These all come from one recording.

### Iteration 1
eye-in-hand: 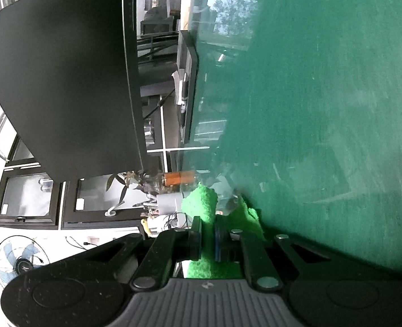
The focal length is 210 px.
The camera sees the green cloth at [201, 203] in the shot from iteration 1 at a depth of 15.1 cm.

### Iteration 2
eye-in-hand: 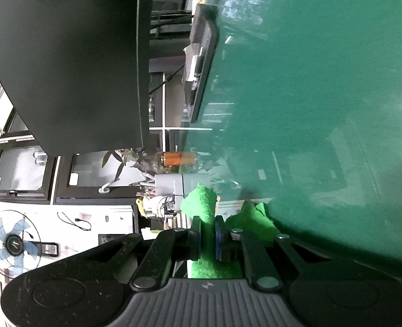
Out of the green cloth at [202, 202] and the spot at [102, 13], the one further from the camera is the spot at [102, 13].
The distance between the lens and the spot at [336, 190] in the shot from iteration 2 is 9.3 cm.
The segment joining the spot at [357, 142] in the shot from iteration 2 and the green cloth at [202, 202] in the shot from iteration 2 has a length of 11.0 cm.
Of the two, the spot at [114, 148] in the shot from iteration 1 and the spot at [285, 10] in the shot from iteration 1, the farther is the spot at [114, 148] in the shot from iteration 1.
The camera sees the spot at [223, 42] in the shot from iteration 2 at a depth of 26.0 cm.
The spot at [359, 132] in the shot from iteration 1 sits 6.5 cm from the camera.
